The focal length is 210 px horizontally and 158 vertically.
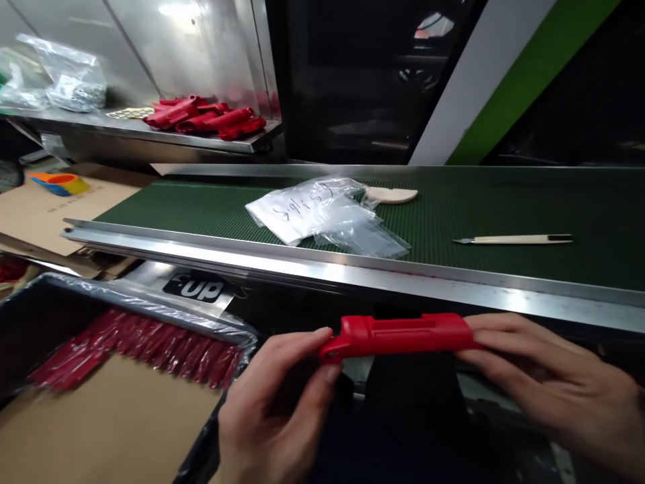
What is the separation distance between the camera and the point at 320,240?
363mm

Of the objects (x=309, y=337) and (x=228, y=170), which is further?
(x=228, y=170)

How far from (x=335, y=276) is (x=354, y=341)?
171 mm

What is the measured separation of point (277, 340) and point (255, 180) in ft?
1.828

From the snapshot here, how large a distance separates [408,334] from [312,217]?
0.988ft

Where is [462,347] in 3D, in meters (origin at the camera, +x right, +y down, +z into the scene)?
(0.100, 0.099, 0.155)

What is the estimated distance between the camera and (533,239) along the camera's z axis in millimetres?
327

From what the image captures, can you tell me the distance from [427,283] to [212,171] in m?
0.680

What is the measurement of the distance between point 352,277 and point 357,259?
37mm

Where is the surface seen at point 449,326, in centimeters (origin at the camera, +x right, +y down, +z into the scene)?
(9.1, 8.0, 15.6)

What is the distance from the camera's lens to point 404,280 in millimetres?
299

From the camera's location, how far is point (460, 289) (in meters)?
0.283

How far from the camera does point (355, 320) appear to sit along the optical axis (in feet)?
0.509

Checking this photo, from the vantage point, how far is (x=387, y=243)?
1.162ft

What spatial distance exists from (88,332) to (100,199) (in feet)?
1.744

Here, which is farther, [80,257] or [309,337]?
[80,257]

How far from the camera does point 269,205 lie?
0.445 metres

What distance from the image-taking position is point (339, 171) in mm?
514

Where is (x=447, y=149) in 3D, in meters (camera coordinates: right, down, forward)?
(0.276, -0.272, 0.487)

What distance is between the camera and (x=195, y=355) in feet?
1.578
